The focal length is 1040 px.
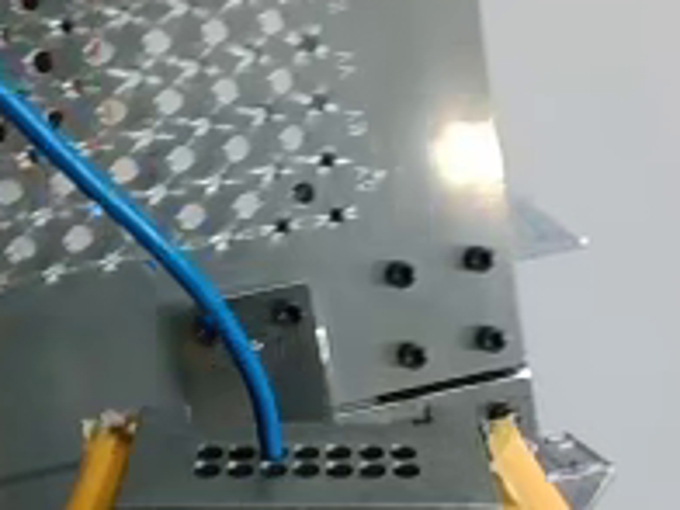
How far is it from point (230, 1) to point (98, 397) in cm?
14.4

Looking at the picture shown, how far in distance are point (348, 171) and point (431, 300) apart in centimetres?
5.6

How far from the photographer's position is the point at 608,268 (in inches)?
16.86

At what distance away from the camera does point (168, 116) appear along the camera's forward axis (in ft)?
1.174

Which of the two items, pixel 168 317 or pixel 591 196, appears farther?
pixel 591 196

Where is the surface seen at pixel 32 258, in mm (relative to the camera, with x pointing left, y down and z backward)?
(106, 1, -355)

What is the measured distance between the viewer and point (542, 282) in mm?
428

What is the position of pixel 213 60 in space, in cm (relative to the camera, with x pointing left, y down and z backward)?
(4.3, -6.6, -35.9)

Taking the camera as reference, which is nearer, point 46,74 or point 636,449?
point 46,74

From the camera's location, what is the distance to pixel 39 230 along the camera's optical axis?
0.355m

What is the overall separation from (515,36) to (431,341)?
4.73 inches

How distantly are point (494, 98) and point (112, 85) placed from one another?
147 millimetres

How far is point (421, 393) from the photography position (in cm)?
38.5

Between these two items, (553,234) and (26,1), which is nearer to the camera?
(26,1)

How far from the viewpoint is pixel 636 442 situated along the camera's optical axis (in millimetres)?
445

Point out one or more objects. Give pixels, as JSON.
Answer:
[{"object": "connector", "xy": [310, 504]}]

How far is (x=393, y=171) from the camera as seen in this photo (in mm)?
373

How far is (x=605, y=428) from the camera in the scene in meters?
0.443
